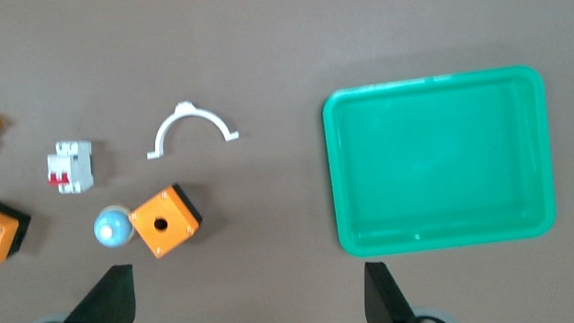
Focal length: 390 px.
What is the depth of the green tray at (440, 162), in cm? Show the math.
True span ≈ 32.8 cm
Edges: (331, 176), (548, 148)
Span in pixels = √((548 − 331)² + (176 − 148)²) = 219 px
Depth = focal length × true span / span in pixels = 390 × 32.8 / 219 = 58.4 cm
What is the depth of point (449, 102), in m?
0.613
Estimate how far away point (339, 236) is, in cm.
61.7
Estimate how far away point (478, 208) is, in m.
0.621
